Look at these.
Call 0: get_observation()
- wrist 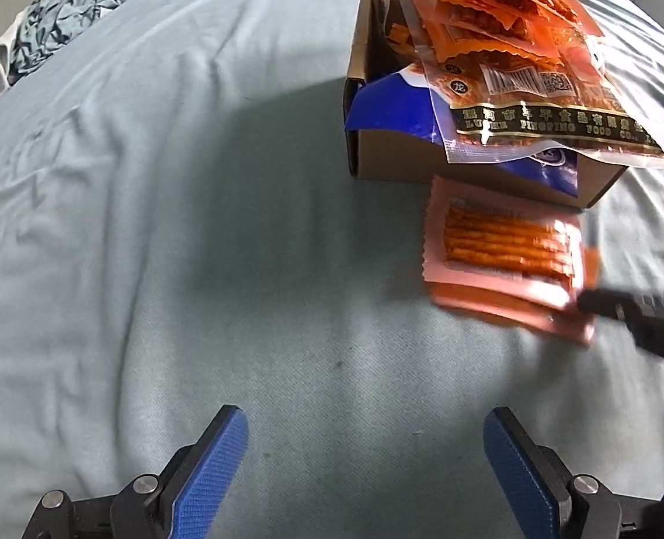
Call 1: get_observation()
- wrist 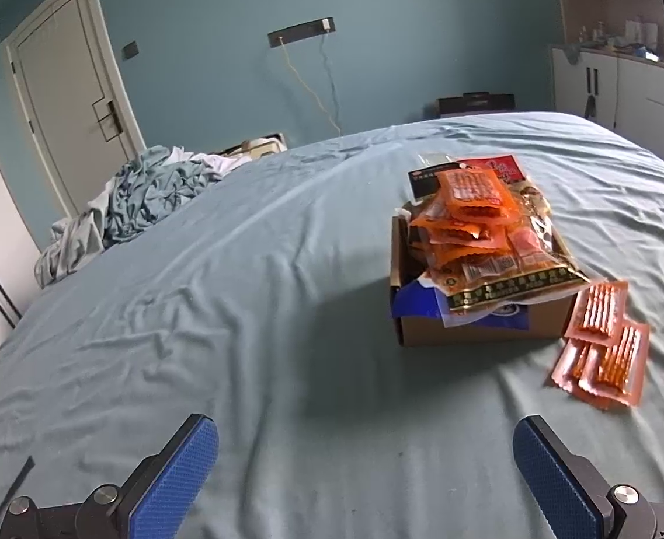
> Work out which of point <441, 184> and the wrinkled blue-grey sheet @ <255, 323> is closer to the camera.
point <441, 184>
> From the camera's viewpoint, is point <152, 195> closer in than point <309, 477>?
no
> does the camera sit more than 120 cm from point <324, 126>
yes
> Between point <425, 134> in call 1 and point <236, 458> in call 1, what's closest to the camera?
point <236, 458> in call 1
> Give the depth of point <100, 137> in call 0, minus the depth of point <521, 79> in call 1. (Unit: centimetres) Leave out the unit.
-138.5
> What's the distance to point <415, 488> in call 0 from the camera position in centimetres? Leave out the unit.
14.8
